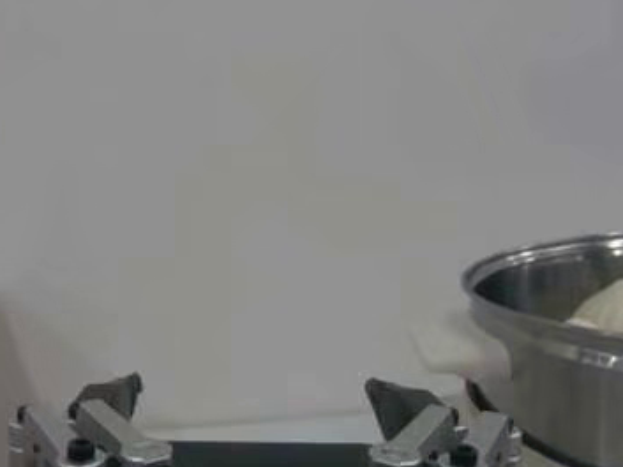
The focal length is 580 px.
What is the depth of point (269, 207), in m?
0.67
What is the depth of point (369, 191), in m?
0.66
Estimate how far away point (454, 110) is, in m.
0.64
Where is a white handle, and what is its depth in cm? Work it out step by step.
Location: (456, 348)
Edges: (415, 345), (503, 345)
Apparent size = 503 - 415 = 88 px
True size ≈ 4.9 cm
Depth = focal length × true size / apparent size = 580 × 4.9 / 88 = 32.3 cm
